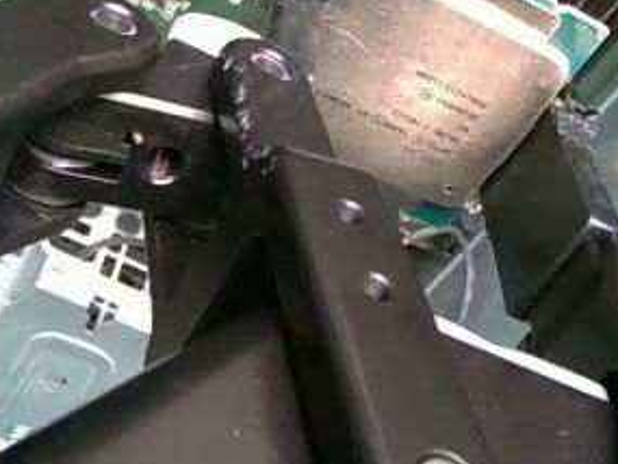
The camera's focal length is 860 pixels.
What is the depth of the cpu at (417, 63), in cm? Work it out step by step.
Real size ≈ 4.1 cm
Edge pixels: (322, 6), (528, 130)
Size in pixels = sqrt((528 - 322)^2 + (130 - 6)^2) = 240 px
Depth = focal length * real size / size in pixels = 860 * 4.1 / 240 = 14.7 cm
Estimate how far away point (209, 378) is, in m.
0.070
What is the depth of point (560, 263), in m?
0.124
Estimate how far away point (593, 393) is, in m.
0.090
